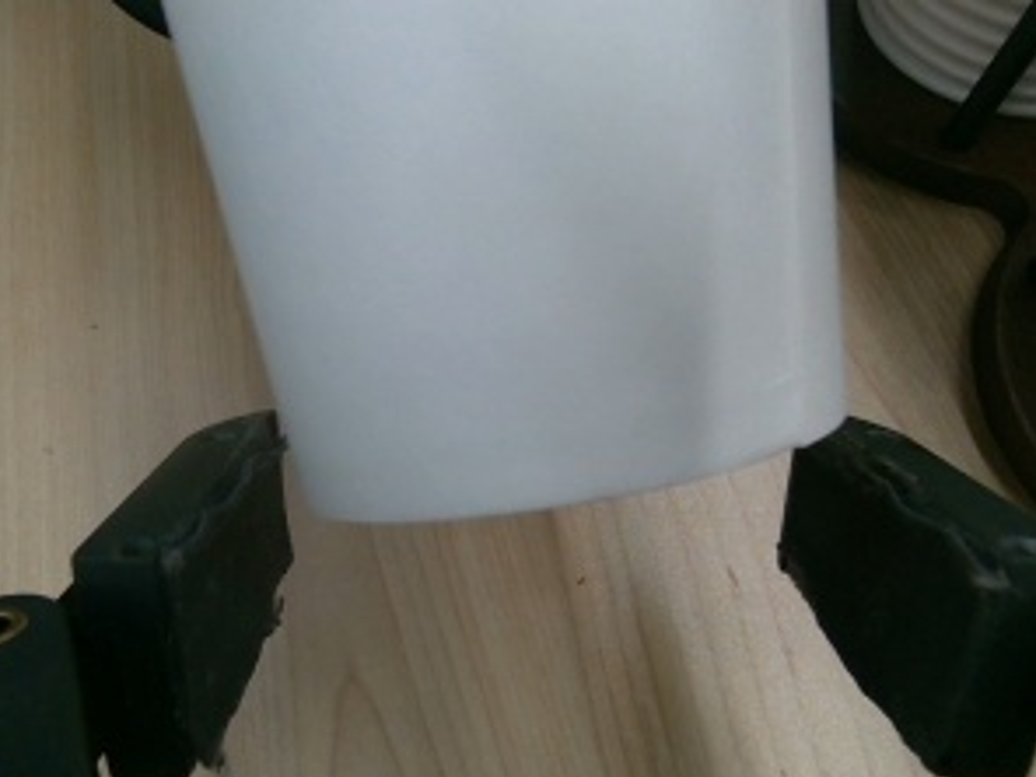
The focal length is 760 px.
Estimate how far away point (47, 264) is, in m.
0.204
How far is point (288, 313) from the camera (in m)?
0.083
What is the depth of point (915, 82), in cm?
17.7
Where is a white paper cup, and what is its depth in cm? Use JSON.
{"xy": [523, 173], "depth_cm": 5.9}
